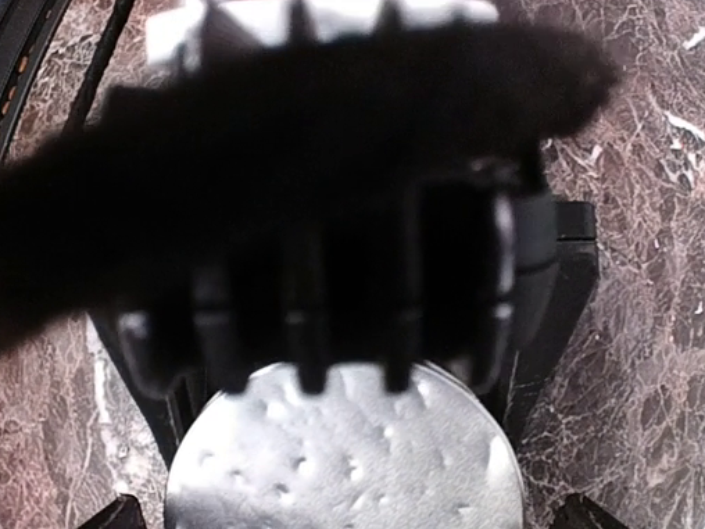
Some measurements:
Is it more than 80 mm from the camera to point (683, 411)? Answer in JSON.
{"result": true}

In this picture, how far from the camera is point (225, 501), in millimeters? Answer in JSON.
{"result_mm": 90}

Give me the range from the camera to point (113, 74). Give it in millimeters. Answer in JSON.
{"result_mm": 182}

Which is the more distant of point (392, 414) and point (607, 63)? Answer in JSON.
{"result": "point (607, 63)"}

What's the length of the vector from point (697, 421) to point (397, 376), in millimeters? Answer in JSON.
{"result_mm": 159}

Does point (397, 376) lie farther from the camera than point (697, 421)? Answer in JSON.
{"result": false}

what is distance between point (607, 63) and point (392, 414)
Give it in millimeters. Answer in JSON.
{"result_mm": 193}

